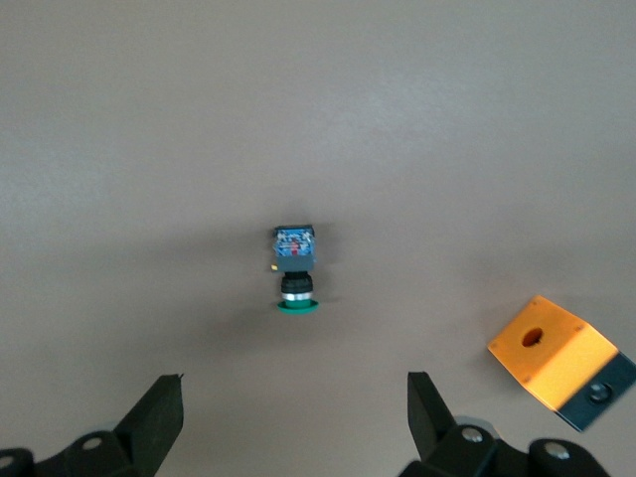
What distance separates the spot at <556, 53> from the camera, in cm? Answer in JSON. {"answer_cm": 33.1}
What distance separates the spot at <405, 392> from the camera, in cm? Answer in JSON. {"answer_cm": 38.5}
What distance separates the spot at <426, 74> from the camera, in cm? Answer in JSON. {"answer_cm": 33.5}
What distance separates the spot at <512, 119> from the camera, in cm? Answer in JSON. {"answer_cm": 34.0}
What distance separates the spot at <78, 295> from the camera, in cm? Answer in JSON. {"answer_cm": 37.2}
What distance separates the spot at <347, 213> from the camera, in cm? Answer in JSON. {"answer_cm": 35.6}
